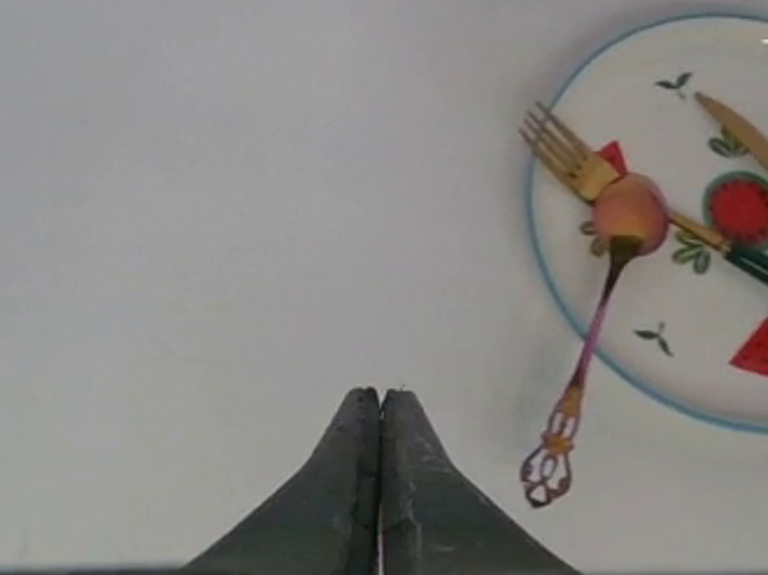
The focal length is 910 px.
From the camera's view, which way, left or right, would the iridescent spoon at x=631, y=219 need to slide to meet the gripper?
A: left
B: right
A
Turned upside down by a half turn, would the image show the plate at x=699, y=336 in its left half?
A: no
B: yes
B
